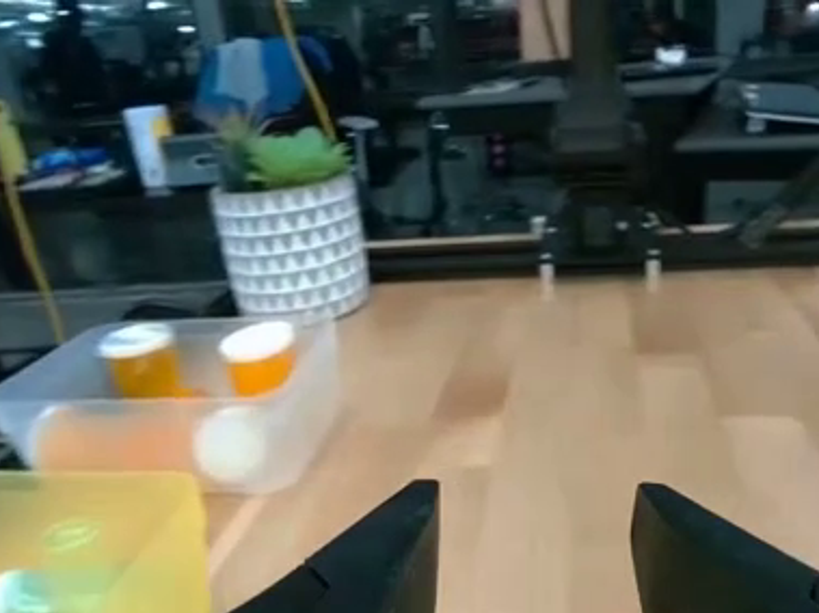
Q: Does the TCP fall short of the white cap located at (260, 342) after 10 cm along its heading?
A: Yes
Q: Quick one: lateral offset from the jaws to the white cap located at (260, 342)? Roughly is fine.
A: Left by 15 cm
